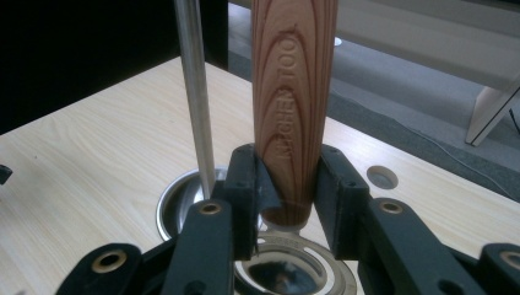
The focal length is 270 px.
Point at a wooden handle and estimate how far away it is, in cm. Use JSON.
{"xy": [293, 22], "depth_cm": 7.2}
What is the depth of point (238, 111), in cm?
51.0
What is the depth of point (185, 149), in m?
0.439
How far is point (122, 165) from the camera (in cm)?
41.0
